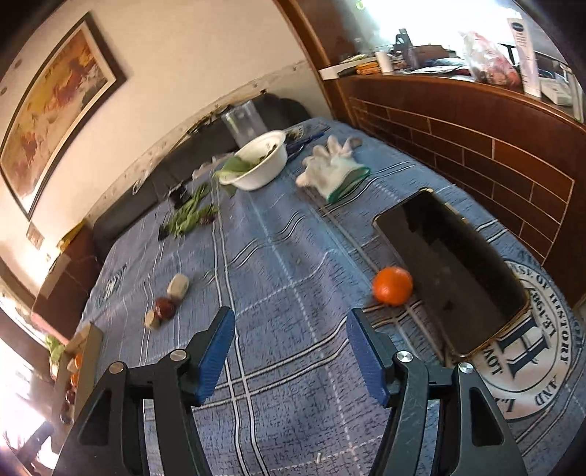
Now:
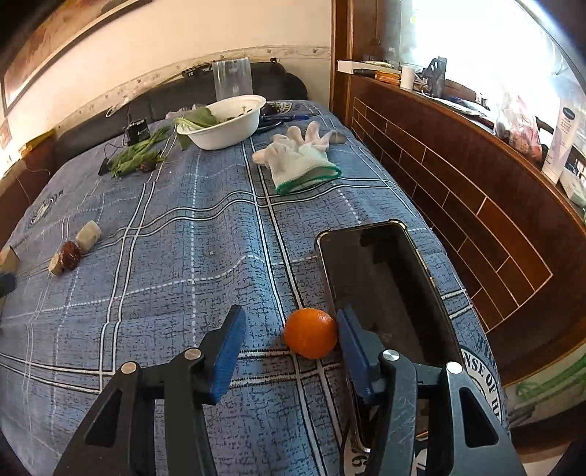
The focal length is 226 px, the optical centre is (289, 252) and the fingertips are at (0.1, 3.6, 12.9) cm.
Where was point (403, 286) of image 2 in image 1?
[447, 235]
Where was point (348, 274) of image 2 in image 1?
[405, 239]
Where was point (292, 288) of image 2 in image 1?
[369, 263]
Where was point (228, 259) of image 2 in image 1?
[314, 260]
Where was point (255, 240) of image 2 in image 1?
[328, 240]
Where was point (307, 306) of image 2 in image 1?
[384, 268]
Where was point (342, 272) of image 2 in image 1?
[400, 239]
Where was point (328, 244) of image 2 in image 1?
[383, 223]
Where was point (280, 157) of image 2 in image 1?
[319, 175]
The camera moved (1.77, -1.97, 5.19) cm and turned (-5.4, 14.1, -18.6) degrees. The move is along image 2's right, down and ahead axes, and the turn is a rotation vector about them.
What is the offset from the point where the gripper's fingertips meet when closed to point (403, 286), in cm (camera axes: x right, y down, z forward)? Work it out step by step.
Same point in image 1: (447, 235)
Lens distortion: too large to triangulate
Estimated depth ≈ 13.5 cm
Right of the camera ≈ 7.5 cm
Down from the camera ≈ 2.3 cm
From the fingertips = (right, down, depth) − fingertips = (7.5, 2.3, 13.5) − (0.1, 3.6, 12.9) = (7.4, -1.3, 0.6) cm
Would the fingertips close on that exact spot? no
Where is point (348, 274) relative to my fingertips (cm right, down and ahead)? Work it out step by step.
Same point in image 1: (405, 239)
Lens distortion: small
Corrected for the turn = (405, 239) rotated by (5.4, -14.1, 18.6) degrees = (344, 246)
Shift in y = 246 − 274 = -28 px
Pixels from centre = 246 − 252 = -6 px
Depth = (focal length × move down − pixels from centre × move ahead) ÷ shift = (226 × (-1.97) − (-6) × 5.19) ÷ (-28) = (-445.22 − (-31.14)) ÷ (-28) = -414.08 ÷ (-28) = 14.8 cm
Right of the camera = (x − centre x) × depth ÷ focal length = (348 − 289) × 14.8 ÷ 226 = 3.9 cm
Down from the camera = (y − centre y) × depth ÷ focal length = (274 − 252) × 14.8 ÷ 226 = 1.4 cm
From the fingertips = (right, down, depth) − fingertips = (3.9, 1.4, 14.8) − (0.1, 3.6, 12.9) = (3.8, -2.2, 1.9) cm
Would the fingertips close on that exact spot? no
